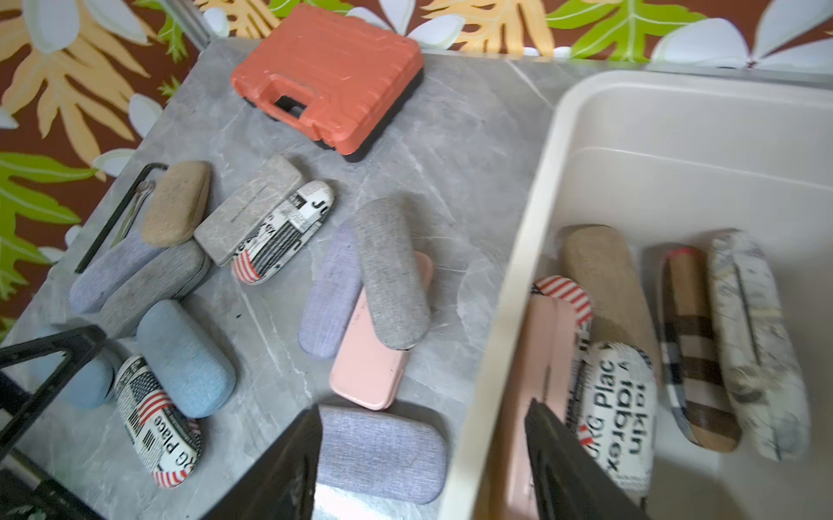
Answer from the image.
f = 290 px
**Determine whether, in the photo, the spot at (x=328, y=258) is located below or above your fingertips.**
Above

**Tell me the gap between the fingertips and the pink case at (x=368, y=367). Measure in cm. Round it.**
22 centimeters

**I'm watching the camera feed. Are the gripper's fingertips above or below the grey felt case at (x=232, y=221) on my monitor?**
Below

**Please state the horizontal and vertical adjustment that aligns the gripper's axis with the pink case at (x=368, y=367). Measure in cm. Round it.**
Left: 5 centimeters, down: 14 centimeters

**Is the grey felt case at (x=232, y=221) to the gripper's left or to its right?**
Left

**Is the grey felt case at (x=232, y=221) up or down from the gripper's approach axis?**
Down

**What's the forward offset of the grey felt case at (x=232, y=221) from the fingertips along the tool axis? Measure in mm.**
314 millimeters

